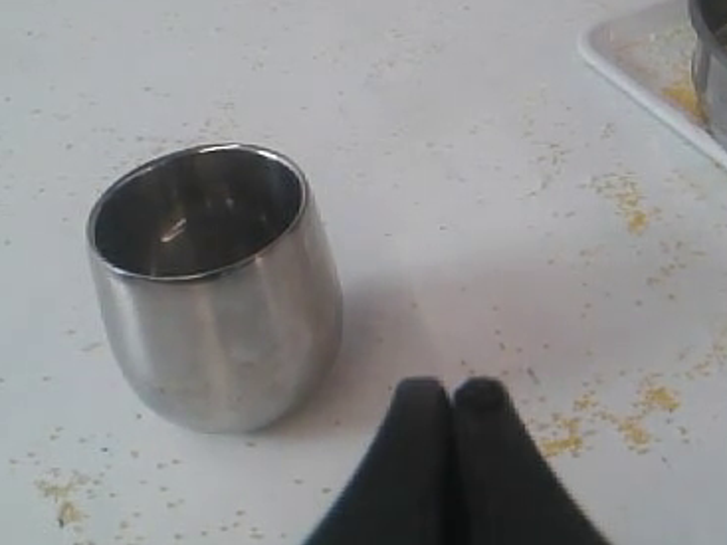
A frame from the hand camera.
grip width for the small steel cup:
7 centimeters
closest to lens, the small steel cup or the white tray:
the small steel cup
